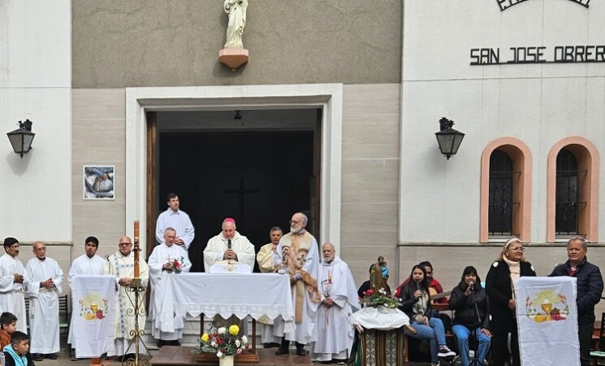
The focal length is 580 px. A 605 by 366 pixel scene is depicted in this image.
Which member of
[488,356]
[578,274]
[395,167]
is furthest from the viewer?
[395,167]

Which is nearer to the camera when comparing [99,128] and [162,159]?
[99,128]

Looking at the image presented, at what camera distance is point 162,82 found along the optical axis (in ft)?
31.7

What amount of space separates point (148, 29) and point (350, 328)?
576 cm

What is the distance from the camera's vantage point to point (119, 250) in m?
8.70

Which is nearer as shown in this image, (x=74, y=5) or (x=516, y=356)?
(x=516, y=356)

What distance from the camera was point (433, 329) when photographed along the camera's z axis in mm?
7688

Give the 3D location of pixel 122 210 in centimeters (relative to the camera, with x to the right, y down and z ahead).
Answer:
(-299, 45, 968)

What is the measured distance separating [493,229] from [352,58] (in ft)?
11.8

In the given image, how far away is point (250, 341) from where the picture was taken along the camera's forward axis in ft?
28.3

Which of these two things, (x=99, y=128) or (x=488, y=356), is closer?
(x=488, y=356)

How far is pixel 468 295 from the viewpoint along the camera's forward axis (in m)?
7.68

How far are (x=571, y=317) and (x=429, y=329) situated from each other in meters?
1.78

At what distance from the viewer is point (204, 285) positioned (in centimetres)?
763

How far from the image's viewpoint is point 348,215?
942 cm

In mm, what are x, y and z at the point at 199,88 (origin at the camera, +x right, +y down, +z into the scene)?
(-1697, -1556, 9609)

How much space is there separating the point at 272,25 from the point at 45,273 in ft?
17.1

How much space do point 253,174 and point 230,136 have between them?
1.24 m

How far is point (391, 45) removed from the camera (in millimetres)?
9367

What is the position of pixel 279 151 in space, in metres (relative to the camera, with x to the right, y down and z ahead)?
(-0.62, -0.85, 15.88)

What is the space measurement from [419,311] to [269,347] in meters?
2.41

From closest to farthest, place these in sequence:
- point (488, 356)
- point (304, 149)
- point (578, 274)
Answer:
point (578, 274), point (488, 356), point (304, 149)

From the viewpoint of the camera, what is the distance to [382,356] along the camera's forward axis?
7.01m
